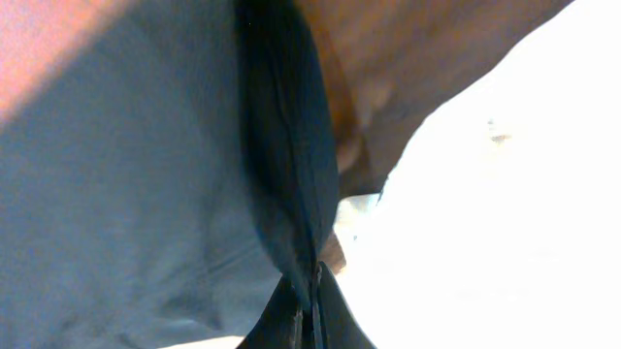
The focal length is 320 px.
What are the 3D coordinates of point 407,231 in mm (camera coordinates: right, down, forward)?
(36, 21, 112)

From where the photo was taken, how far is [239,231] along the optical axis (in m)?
0.137

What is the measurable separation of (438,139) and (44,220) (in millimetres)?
180

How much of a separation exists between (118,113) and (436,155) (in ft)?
0.374

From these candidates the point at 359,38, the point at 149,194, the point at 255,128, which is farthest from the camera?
the point at 149,194

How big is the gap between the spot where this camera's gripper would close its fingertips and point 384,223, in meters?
0.038

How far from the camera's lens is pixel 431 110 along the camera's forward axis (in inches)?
3.65

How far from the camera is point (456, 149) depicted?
0.313 feet

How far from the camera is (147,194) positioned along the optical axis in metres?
0.136

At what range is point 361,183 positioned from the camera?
0.111 meters

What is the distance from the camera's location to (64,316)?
0.615 feet

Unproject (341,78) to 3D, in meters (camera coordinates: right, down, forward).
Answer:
(0.010, -0.029, 0.096)

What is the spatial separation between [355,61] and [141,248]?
0.133 m

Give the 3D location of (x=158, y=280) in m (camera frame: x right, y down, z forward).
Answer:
(-0.077, 0.056, 0.163)

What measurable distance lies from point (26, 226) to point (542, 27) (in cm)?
22.0

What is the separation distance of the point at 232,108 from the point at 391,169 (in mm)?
58

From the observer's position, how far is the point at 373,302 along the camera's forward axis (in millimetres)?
133

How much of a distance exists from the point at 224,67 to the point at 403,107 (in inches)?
2.30

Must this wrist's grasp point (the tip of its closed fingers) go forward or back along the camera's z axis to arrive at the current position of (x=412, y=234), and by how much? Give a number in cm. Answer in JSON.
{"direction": "forward", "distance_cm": 1.8}

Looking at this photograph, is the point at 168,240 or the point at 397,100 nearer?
the point at 397,100

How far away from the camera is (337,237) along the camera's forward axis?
4.83 inches

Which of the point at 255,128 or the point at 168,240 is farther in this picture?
the point at 168,240

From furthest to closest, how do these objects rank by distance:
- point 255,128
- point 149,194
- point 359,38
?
point 149,194, point 255,128, point 359,38

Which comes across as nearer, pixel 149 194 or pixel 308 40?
pixel 308 40

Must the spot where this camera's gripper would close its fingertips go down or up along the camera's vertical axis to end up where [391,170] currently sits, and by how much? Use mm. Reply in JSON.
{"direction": "up", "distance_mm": 36}

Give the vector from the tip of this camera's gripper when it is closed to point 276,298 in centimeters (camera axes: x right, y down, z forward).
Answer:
(-0.7, -0.7, -2.4)

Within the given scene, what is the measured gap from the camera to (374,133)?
101mm
